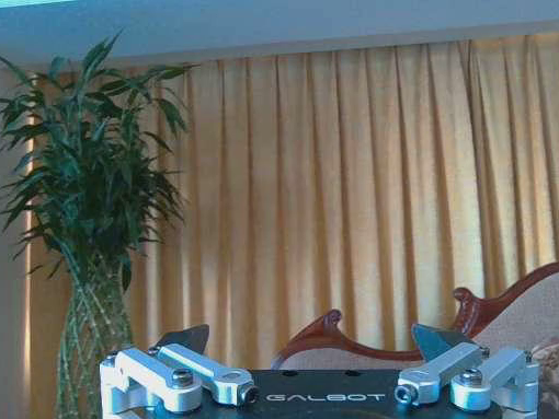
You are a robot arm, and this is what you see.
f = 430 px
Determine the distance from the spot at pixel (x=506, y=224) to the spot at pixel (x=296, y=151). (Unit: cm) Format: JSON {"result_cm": 125}
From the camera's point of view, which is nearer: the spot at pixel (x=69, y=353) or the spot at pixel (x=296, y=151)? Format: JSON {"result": "spot at pixel (x=69, y=353)"}
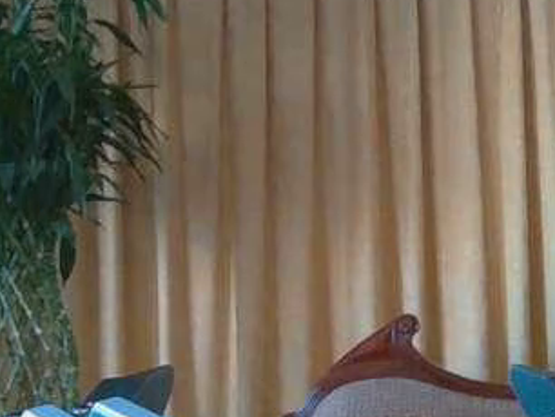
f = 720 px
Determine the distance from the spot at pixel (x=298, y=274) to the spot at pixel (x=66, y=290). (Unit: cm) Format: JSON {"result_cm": 85}
